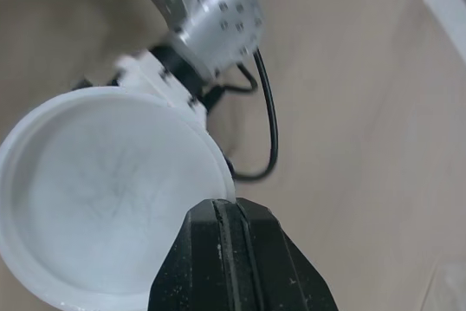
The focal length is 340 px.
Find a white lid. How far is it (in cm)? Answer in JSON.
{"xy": [97, 177], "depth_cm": 10.6}
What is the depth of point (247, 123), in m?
0.308
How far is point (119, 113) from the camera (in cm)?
10.0
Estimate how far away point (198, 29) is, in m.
0.212
